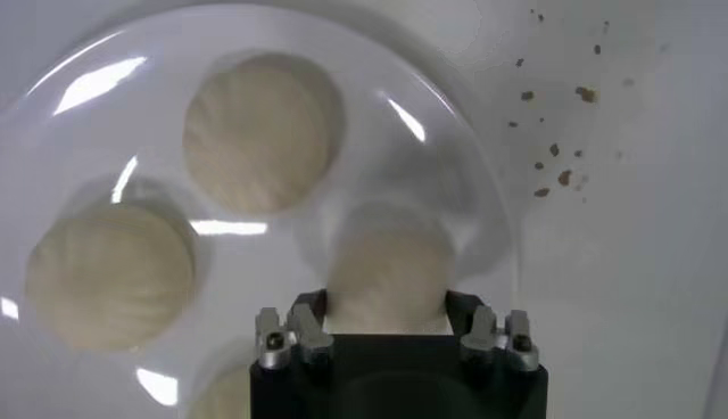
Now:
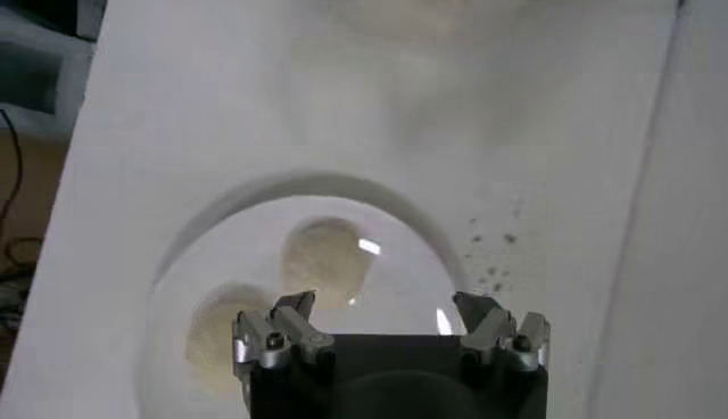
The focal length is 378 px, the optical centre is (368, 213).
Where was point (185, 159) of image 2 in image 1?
out of view
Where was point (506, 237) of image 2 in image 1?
[579, 91]
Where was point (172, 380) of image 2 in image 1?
[41, 331]
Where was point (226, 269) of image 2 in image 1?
[106, 153]
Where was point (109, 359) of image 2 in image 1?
out of view
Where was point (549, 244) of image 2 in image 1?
[654, 105]
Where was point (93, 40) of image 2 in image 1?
out of view
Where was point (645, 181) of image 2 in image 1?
out of view
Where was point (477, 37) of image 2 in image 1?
out of view
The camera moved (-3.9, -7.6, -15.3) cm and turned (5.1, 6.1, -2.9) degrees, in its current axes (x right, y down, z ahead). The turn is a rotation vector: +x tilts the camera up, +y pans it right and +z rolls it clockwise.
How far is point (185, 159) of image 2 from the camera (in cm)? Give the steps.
Same point in image 1: out of view, so can't triangulate
Depth by eye ≈ 35.4 cm
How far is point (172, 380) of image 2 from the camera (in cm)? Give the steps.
Same point in image 1: (41, 331)
Lens distortion: small
Corrected for the turn = (41, 331) rotated by (-5.1, -6.1, 2.9) degrees = (-58, 364)
Parallax in x = -58 − 172 = -230 px
Pixels from centre = -58 − 368 = -426 px
Depth = (focal length × move right − pixels from centre × move ahead) / parallax = (378 × (-3.9) − (-426) × (-15.3)) / (-230) = (-1474.2 − 6517.8) / (-230) = -7992 / (-230) = 34.7 cm
